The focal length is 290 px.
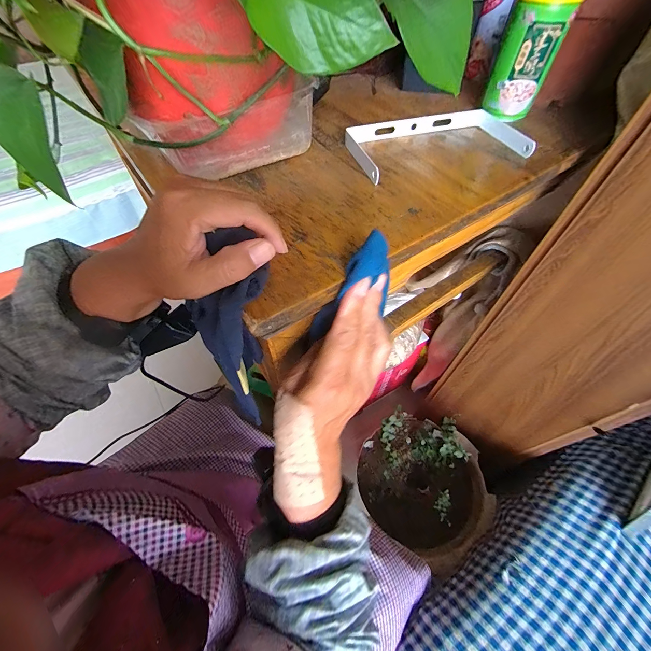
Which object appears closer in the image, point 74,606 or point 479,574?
point 74,606

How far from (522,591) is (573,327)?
40.7cm

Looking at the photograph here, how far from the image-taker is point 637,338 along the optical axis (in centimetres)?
35.7

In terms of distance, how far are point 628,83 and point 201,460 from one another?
0.80 metres

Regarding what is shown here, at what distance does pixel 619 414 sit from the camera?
41.9 cm

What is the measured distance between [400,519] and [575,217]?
2.576 ft

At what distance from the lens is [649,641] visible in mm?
404

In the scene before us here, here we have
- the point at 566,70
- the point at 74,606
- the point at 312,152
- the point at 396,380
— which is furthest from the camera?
the point at 396,380

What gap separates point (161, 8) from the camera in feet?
0.63

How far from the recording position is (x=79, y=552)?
0.19m

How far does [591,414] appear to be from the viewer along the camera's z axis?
455 mm

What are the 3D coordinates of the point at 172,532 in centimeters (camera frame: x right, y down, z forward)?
(-12.3, 16.6, 23.3)

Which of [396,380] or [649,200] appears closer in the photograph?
[649,200]

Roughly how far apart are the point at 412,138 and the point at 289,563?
18.45 inches

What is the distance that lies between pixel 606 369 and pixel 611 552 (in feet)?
1.03

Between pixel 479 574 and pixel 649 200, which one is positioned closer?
pixel 649 200

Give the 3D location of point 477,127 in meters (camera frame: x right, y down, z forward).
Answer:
(0.194, -0.254, 0.371)

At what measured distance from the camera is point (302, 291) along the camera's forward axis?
0.21 metres

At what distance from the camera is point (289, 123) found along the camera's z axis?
288 millimetres

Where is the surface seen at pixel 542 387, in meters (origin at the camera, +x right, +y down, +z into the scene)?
(0.380, 0.108, 0.506)

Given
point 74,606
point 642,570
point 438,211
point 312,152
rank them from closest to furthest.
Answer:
1. point 74,606
2. point 438,211
3. point 312,152
4. point 642,570

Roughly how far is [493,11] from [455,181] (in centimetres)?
35.4

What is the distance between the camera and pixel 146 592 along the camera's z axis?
0.20 meters
